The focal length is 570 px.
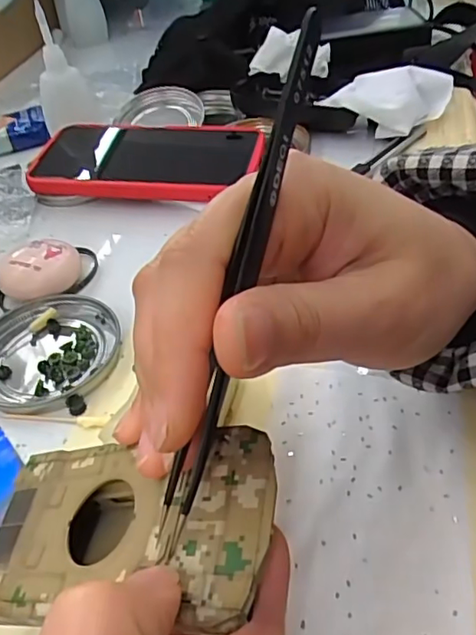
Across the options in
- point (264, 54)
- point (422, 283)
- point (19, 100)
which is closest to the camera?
point (422, 283)

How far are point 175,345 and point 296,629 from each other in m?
0.13

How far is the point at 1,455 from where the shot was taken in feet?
0.87

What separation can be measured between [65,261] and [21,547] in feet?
0.67

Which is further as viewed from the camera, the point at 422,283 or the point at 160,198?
the point at 160,198

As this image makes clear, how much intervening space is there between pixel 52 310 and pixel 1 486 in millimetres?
109

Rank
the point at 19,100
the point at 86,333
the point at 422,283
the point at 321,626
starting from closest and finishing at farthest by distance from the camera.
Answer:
the point at 422,283 → the point at 321,626 → the point at 86,333 → the point at 19,100

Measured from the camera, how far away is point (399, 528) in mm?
220

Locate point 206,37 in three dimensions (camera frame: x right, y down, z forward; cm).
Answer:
(-2.9, -25.4, 51.7)

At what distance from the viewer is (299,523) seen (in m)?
0.23

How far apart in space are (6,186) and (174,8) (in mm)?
654

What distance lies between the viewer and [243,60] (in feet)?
1.72

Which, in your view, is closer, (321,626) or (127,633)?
(127,633)

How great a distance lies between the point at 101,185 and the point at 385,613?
317mm

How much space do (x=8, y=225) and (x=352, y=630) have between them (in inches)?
13.12

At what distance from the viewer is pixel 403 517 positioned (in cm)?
22.3

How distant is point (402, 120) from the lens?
417 millimetres

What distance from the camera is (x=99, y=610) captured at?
0.336 ft

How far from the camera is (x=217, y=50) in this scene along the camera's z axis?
0.52 metres

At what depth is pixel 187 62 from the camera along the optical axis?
533 millimetres

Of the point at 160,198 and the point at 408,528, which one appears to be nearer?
the point at 408,528

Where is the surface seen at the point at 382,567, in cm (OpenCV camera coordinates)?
(5.4, 9.3, 21.0)

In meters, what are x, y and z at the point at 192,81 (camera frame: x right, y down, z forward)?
(-0.042, -0.221, 0.532)
